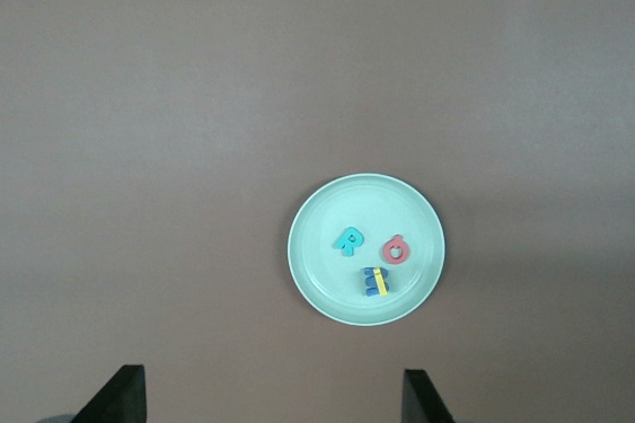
The approach depth from the fingertips to the mint green plate at [315, 284] is about 16.5in.
Measured against the claw, the mint green plate at [315, 284] lies right.
